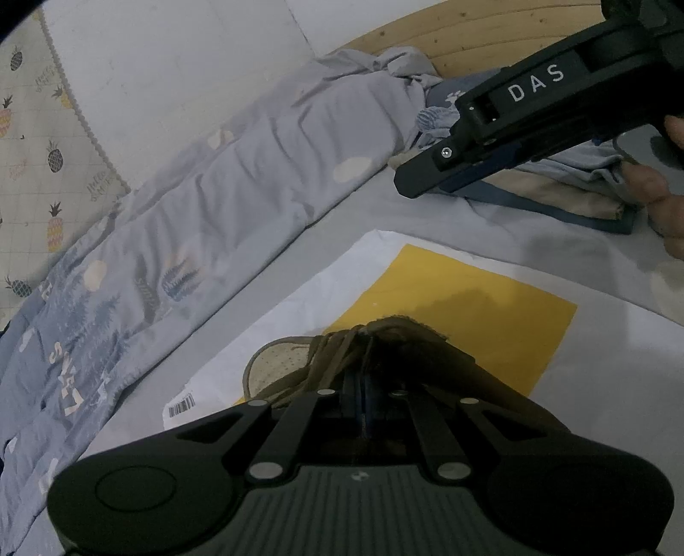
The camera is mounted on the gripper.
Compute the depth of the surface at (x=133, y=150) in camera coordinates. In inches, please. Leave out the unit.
33.2
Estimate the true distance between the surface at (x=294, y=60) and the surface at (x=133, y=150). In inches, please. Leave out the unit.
32.0
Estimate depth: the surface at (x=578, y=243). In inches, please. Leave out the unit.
10.5
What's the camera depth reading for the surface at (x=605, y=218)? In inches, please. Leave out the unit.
10.1
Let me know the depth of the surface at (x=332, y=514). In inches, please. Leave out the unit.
1.8
